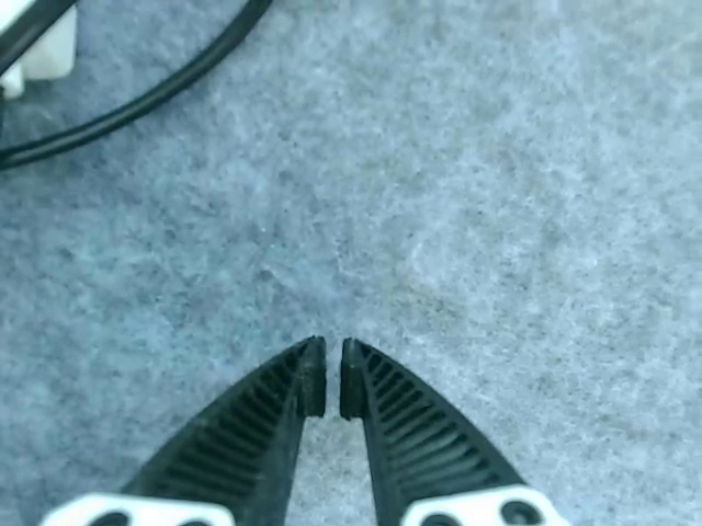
Question: Tell me how far it is between point (414, 378) and point (359, 35). I need it in inches. Format: JSON
Answer: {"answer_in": 3.6}

Question: What's the depth of point (359, 35) in this frame? I need it in inches. Format: JSON
Answer: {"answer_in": 5.3}

Question: Judging by depth only, is point (552, 52) nearer to the viewer than point (414, 378)? Format: JSON
Answer: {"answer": false}

Question: Estimate the distance that separates point (588, 249) and point (53, 305). I need it in inches. Format: JSON
Answer: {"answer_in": 5.6}

Question: Depth estimate for point (196, 328), please. I need it in inches. Format: JSON
Answer: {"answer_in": 5.1}

Question: Camera-to-point (588, 249) range? I need it in inches. Format: JSON
Answer: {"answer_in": 5.5}

Question: distance from point (196, 328) to point (552, 52)? I need it in inches. Format: JSON
Answer: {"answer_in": 4.9}

